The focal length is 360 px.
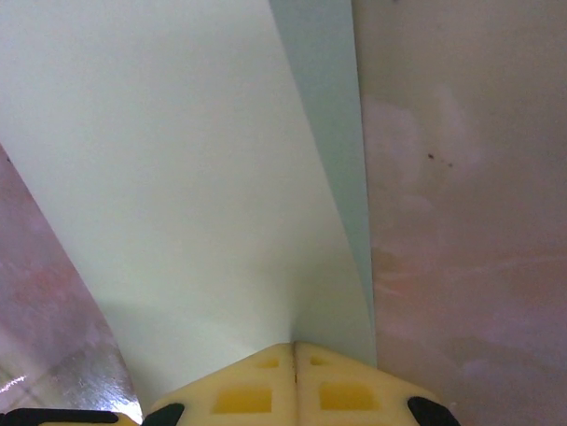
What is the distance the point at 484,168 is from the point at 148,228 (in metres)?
0.09

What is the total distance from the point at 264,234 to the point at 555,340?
0.198 ft

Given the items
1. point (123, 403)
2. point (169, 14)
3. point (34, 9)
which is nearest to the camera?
point (169, 14)

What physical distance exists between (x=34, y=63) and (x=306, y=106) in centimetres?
9.8

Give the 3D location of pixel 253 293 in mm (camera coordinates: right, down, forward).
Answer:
(-8, 21, 94)

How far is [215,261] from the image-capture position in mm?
98

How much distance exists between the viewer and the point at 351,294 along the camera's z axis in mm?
81

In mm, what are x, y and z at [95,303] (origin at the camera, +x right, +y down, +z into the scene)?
(-76, 36, 146)

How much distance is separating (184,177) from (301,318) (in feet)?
0.15

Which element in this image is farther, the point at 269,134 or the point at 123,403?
the point at 123,403

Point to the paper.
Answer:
[174, 179]

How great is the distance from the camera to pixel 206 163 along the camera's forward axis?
8.9cm

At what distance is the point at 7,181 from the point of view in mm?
158

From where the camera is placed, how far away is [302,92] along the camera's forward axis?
73mm

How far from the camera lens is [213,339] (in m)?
0.11

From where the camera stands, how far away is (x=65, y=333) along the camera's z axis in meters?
0.17

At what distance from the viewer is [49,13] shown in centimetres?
10.4

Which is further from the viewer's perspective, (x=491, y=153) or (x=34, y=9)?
(x=34, y=9)
